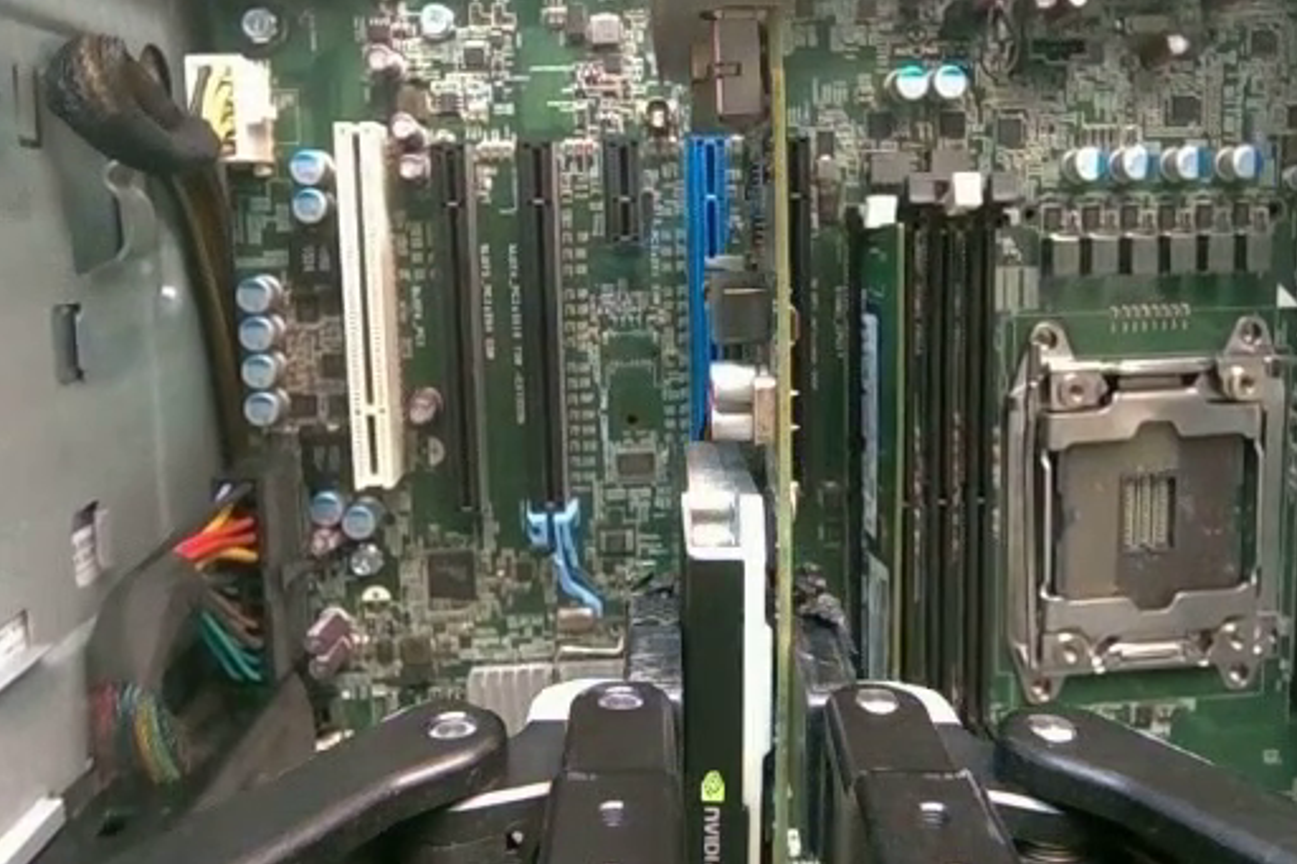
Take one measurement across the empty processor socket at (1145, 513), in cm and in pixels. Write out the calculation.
Physical size ≈ 8.3 cm
Edges: (1145, 358), (1145, 667)
Apparent size = 667 - 358 = 309 px
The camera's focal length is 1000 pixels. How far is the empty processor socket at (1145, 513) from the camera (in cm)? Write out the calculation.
Distance from the camera = focal length * physical size / apparent size = 1000 * 8.3 / 309 = 26.9 cm
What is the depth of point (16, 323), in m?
0.167
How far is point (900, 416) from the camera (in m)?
0.222
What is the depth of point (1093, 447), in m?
0.259
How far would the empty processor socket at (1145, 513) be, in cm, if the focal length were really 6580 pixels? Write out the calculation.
Distance from the camera = focal length * physical size / apparent size = 6580 * 8.3 / 309 = 176.7 cm
